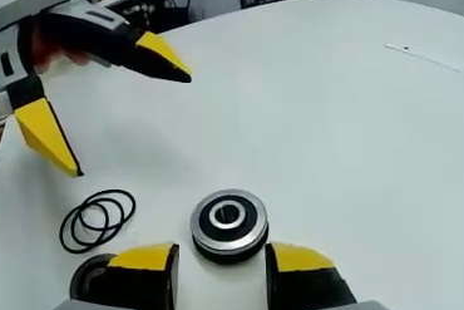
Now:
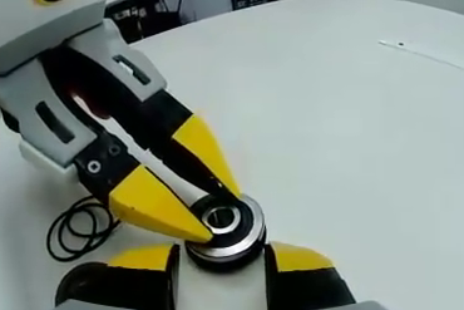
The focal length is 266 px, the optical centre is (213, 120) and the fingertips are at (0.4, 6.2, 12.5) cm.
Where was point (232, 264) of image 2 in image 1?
[236, 256]
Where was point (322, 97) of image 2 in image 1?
[326, 99]
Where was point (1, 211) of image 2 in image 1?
[14, 203]
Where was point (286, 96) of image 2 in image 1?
[291, 97]
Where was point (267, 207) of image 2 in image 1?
[271, 206]
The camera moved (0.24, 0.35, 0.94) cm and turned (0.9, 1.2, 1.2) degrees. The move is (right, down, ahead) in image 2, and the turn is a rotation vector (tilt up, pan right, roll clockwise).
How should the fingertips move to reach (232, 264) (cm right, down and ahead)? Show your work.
In image 1: (236, 256)
Lens distortion: too large to triangulate
Depth by eye ≈ 11.4 cm
Right of the camera ≈ 0.9 cm
Down from the camera ≈ 6.9 cm
Offset = (right, down, depth) − fingertips = (0.9, 6.9, 11.4) − (0.4, 6.2, 12.5) = (0.5, 0.7, -1.1) cm
Between the fingers? yes
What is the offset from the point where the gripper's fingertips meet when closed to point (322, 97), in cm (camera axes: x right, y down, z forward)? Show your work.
In image 1: (326, 99)
Lens distortion: small
With the camera's turn undone = (326, 99) rotated by (-0.9, -1.2, -1.2) degrees = (319, 101)
Disparity in y = 101 − 97 = 4 px, too small to triangulate
Depth by eye ≈ 24.1 cm
Right of the camera ≈ 10.5 cm
Down from the camera ≈ -2.3 cm
Offset = (right, down, depth) − fingertips = (10.5, -2.3, 24.1) − (0.4, 6.2, 12.5) = (10.1, -8.5, 11.6) cm
Between the fingers? no
